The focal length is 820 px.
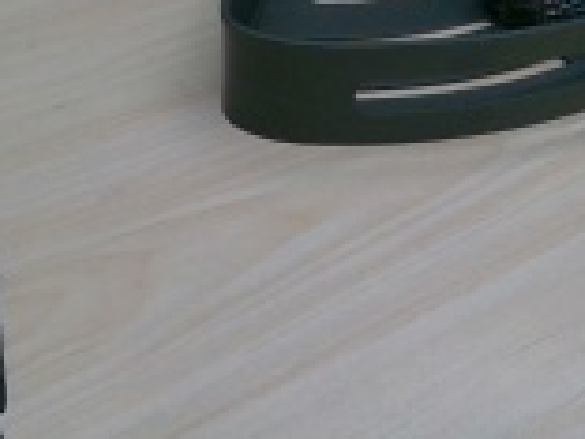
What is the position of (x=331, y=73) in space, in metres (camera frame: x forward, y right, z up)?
(0.279, 0.013, 0.050)

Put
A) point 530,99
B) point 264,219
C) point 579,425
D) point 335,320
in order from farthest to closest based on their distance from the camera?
point 530,99, point 264,219, point 335,320, point 579,425

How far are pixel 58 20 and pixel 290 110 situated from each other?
140 mm

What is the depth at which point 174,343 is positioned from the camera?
0.227 meters

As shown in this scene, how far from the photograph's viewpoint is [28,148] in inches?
11.55

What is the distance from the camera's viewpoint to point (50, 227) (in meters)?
0.261

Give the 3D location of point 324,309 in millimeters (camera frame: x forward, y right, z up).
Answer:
(238, 9, -26)

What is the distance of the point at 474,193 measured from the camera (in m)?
0.278

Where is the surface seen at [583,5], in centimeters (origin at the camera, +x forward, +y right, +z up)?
(34.7, 12.0, 8.9)

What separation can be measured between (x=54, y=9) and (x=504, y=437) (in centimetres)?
27.8

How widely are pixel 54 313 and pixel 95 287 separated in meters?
0.015

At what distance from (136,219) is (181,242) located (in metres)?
0.019

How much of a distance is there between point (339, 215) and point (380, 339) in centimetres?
5.3

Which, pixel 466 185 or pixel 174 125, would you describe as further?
pixel 174 125

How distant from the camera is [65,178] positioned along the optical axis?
281mm

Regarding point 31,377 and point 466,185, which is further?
point 466,185

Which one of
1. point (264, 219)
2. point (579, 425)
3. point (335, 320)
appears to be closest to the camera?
point (579, 425)

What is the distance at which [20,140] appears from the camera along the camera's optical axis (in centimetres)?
29.7

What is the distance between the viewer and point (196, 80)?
32.9 cm

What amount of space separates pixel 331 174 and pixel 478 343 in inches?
3.29

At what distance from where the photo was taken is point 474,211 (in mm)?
271

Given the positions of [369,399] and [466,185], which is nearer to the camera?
[369,399]

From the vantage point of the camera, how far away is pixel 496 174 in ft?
0.938
